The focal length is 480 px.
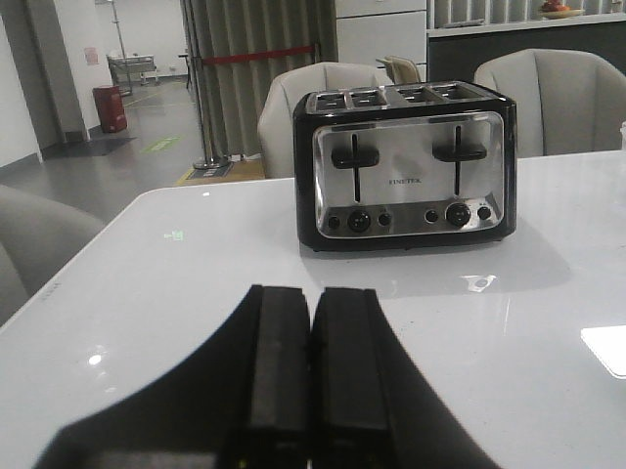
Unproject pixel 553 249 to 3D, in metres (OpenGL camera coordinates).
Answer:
(0.277, -0.043, -0.560)

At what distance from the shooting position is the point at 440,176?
1.807 feet

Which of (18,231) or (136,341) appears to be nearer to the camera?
(136,341)

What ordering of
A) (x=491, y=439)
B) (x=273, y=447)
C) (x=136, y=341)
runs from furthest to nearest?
(x=136, y=341) → (x=491, y=439) → (x=273, y=447)

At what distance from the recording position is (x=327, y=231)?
22.54 inches

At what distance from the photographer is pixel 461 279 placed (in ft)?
1.686

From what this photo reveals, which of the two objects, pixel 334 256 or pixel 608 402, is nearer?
pixel 608 402

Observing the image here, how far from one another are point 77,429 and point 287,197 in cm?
76.0

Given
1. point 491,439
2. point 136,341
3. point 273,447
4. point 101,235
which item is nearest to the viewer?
point 273,447

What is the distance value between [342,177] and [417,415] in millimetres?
485

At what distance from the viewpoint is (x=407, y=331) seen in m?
0.435

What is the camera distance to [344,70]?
1521 millimetres

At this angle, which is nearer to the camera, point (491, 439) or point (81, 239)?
point (491, 439)

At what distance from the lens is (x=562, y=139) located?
1.348 m

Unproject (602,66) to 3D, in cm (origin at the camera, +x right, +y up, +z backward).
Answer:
(77.2, 39.1, -129.6)

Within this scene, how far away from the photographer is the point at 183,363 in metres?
0.081

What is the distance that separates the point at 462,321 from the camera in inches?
17.39

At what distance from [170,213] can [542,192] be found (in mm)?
589

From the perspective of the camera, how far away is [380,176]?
554 millimetres

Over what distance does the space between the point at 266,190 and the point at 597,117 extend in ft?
3.222

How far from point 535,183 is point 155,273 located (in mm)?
597

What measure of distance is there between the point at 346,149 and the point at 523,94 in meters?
0.998

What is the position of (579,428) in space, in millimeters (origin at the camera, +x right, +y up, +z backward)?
(176, -143, -320)
